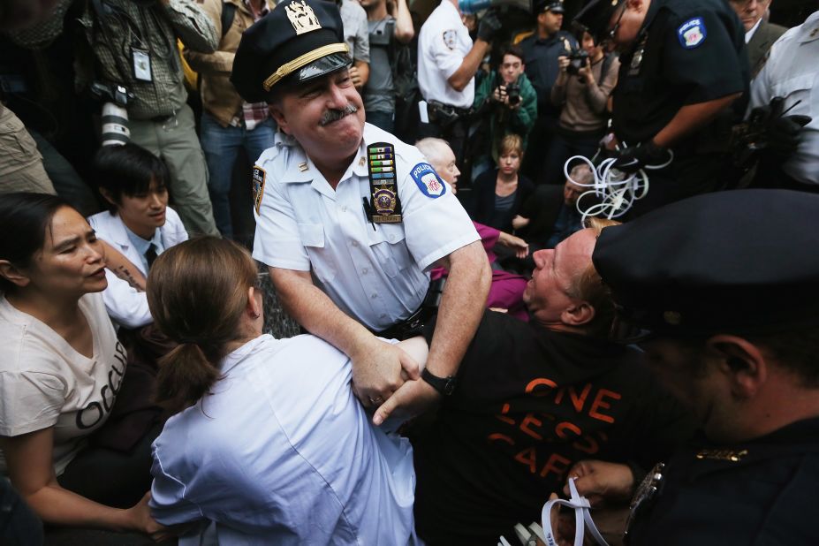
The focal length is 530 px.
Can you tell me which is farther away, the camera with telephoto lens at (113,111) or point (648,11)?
camera with telephoto lens at (113,111)
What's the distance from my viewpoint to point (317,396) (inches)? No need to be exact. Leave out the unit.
41
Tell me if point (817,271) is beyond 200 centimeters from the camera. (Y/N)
N
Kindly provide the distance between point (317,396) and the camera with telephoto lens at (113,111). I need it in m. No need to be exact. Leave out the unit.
1.57
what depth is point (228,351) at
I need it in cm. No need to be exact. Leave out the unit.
107
